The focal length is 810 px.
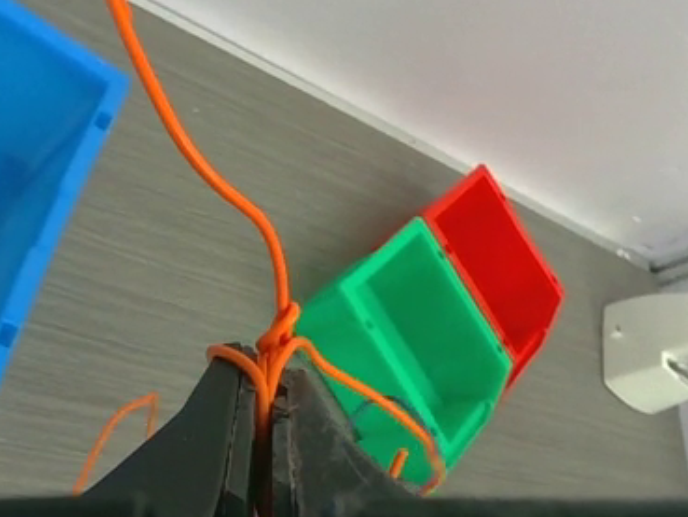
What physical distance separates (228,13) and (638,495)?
63.2 centimetres

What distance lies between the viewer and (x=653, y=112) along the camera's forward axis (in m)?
0.803

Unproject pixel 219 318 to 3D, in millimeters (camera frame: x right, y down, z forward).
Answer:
(-91, 43, 576)

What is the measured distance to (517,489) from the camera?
0.730m

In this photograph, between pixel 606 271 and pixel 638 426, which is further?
pixel 606 271

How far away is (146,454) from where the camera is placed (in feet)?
0.305

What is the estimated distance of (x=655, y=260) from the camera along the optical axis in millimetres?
1065

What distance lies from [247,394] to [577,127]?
29.94 inches

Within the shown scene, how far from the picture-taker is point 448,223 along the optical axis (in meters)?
0.759

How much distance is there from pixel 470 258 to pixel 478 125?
0.140 m

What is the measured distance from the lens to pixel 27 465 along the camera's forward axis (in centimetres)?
44.8

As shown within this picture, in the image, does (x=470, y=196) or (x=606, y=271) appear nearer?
(x=470, y=196)

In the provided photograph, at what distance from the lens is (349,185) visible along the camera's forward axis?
2.372 ft

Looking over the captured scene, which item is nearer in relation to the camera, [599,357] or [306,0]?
[306,0]

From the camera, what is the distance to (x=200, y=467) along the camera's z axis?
0.089 m

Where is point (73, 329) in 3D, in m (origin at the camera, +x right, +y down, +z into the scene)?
(-0.171, 0.045, 0.496)

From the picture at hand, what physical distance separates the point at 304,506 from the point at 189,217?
0.526m

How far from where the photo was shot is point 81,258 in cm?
51.7

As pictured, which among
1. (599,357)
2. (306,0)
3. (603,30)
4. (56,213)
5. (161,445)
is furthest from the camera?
(599,357)

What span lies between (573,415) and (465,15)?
1.340 ft

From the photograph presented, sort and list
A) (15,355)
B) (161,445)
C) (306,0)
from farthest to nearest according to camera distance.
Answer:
(306,0) > (15,355) > (161,445)

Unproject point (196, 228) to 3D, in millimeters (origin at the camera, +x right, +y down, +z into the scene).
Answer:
(-110, -22, 591)

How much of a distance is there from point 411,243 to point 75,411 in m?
0.290
